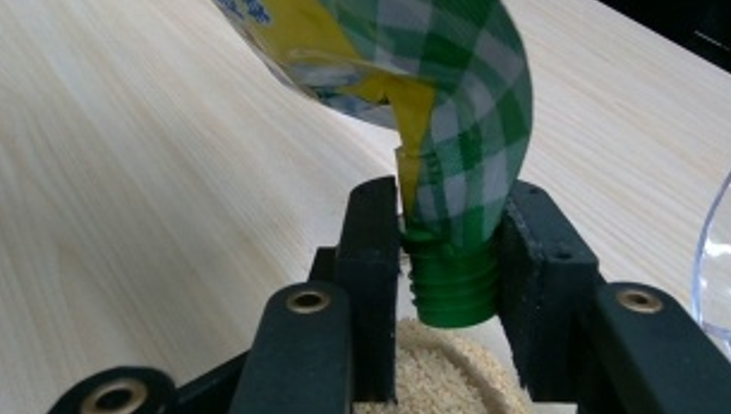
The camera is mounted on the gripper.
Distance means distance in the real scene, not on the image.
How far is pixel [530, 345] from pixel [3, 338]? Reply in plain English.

~195 millimetres

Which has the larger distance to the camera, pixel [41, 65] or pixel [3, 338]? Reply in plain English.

pixel [41, 65]

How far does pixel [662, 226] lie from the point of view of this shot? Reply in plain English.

About 292 millimetres.

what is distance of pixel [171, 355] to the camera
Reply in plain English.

Depth: 201 millimetres.

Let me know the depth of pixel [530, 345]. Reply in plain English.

Roughly 81 millimetres from the viewpoint.

